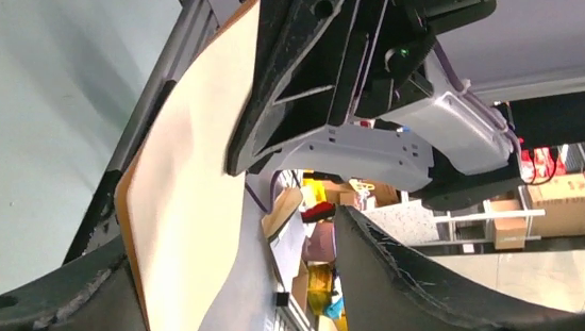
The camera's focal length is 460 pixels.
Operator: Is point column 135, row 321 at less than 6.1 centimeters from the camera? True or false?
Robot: False
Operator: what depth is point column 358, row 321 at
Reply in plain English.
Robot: The camera is 11.6 centimeters from point column 358, row 321.
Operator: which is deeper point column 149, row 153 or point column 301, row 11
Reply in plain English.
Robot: Point column 301, row 11 is more distant.
